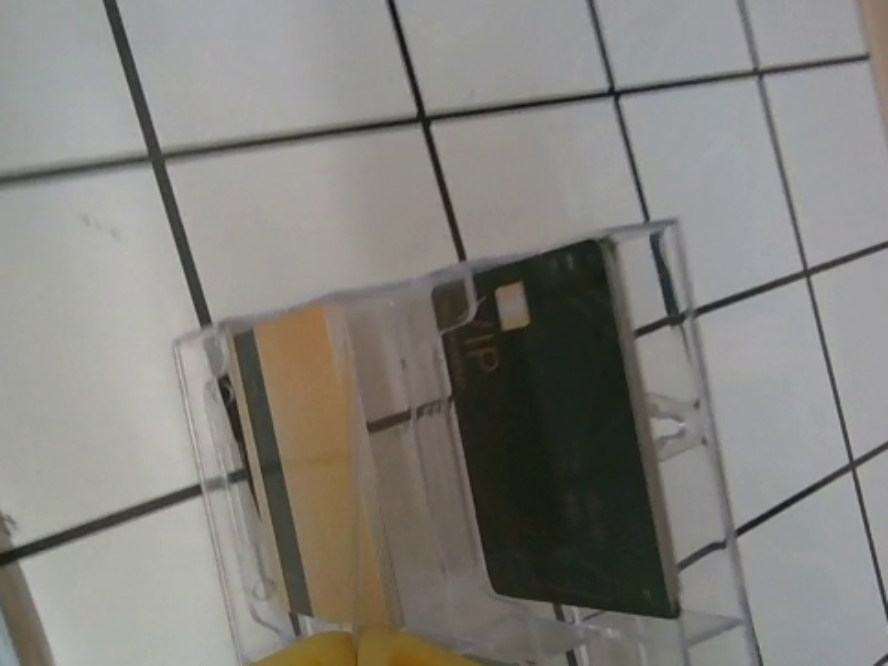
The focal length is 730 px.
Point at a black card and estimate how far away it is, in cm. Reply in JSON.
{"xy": [567, 501], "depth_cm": 17.8}
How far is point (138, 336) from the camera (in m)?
0.213
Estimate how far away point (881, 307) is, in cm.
38.1
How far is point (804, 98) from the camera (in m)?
0.362
